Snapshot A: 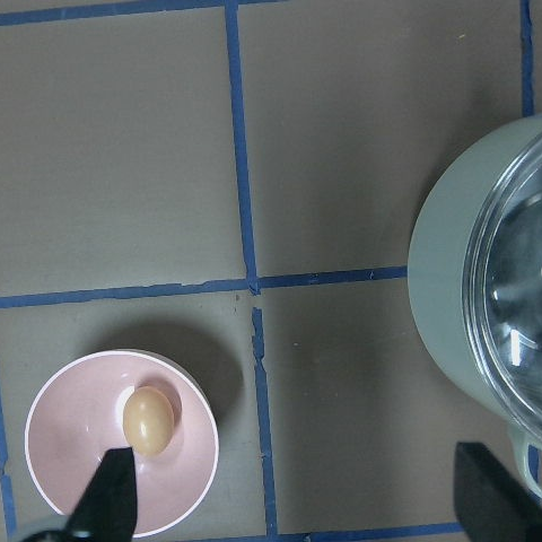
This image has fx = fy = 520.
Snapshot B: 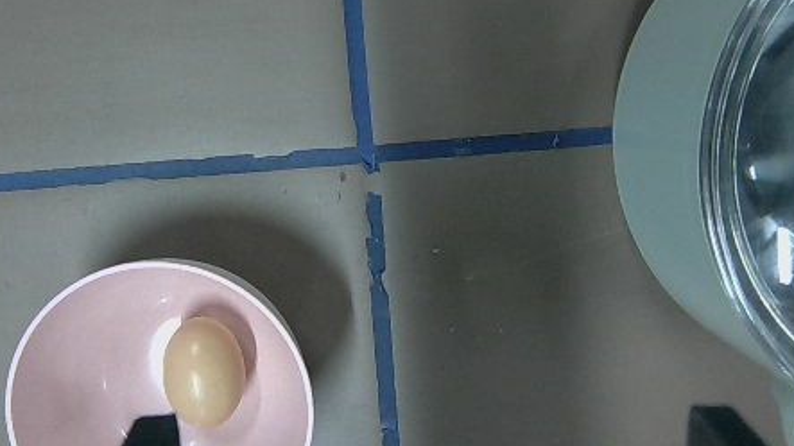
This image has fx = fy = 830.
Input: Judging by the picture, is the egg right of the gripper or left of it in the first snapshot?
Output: left
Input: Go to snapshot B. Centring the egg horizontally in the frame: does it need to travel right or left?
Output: right
